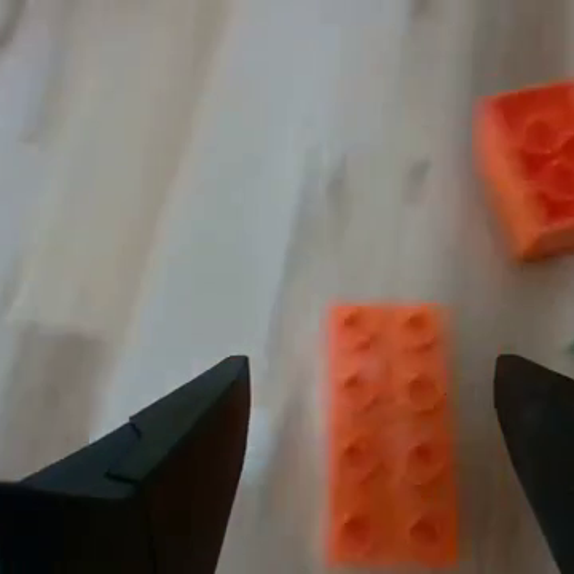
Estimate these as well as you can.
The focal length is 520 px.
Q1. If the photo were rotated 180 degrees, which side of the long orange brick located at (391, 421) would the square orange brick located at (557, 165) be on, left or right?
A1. left

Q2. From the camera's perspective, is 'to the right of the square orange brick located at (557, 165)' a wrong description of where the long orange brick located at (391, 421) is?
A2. yes

